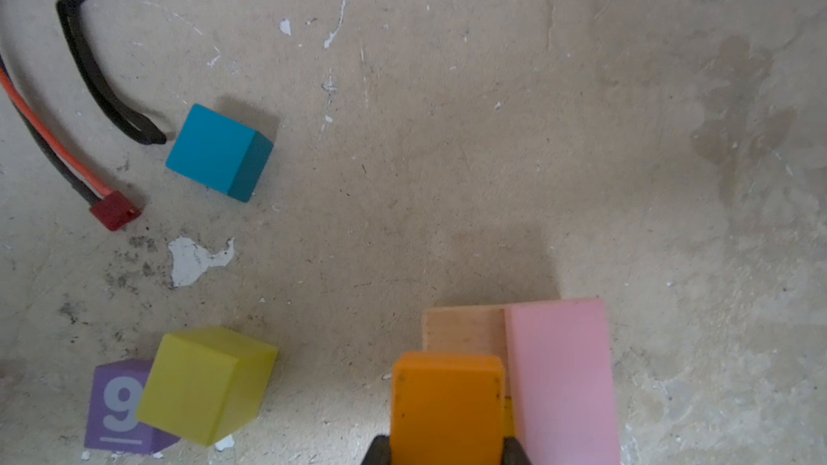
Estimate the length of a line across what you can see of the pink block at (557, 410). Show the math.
Actual size ≈ 3.0 cm
Endpoints: (515, 414), (615, 405)
Apparent size = √((615 - 515)² + (414 - 405)²) = 100 px
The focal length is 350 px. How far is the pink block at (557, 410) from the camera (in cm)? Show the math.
Distance = focal length × actual size / apparent size = 350 × 3.0 / 100 = 10.5 cm
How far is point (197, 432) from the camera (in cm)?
12.1
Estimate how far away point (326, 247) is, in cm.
15.6
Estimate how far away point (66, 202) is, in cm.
16.0
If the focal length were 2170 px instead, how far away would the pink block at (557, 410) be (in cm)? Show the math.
Distance = focal length × actual size / apparent size = 2170 × 3.0 / 100 = 65.1 cm
